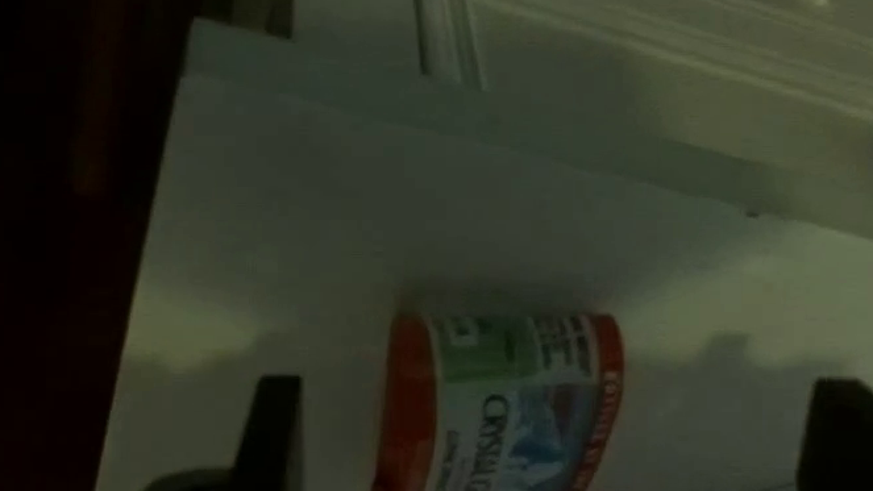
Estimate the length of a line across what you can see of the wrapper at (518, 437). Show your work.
True size ≈ 4.4 cm
Opposite edges: (382, 419), (605, 450)
Apparent size = √((605 − 382)² + (450 − 419)²) = 225 px
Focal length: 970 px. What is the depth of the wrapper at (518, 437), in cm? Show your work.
Distance from the camera = focal length × true size ÷ apparent size = 970 × 4.4 ÷ 225 = 19.0 cm
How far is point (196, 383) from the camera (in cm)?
20.0
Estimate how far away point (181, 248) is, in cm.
17.5
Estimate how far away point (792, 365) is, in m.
0.200
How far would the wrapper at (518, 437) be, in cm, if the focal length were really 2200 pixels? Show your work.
Distance from the camera = focal length × true size ÷ apparent size = 2200 × 4.4 ÷ 225 = 43.0 cm
